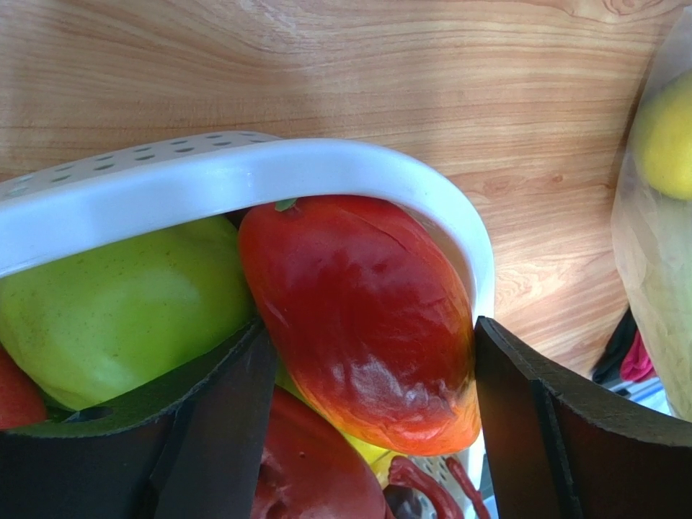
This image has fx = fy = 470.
> Depth estimate for the surface at x=557, y=452, please.
[A] 9 inches
[B] 3 inches
[C] 2 inches
[D] 5 inches
B
> Estimate how far from the lens the surface at x=530, y=448 is. Answer in inches. A rough figure will do.
3 inches
> distance from camera to the surface at x=168, y=293?
[A] 17 inches
[B] 9 inches
[C] 5 inches
C
> So how far away from us is the surface at x=522, y=411 in this picture?
[A] 5 inches
[B] 4 inches
B
> Is the surface at x=251, y=251 more in the foreground than the surface at x=450, y=61?
[A] No
[B] Yes
B
